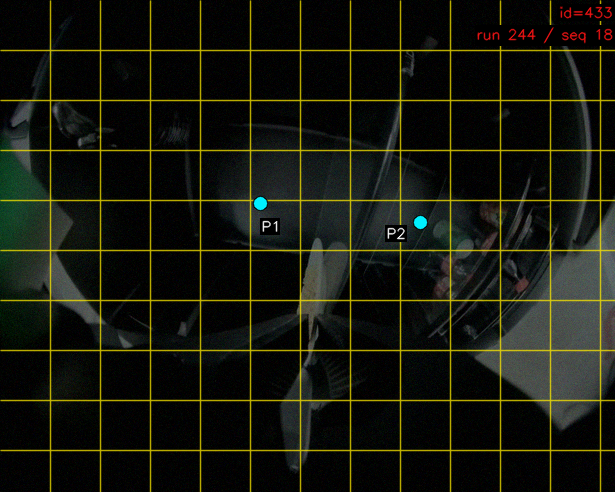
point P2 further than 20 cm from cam Yes
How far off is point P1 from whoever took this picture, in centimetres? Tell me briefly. I'd say 31.2 cm.
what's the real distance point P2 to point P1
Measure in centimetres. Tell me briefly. About 40.6 cm.
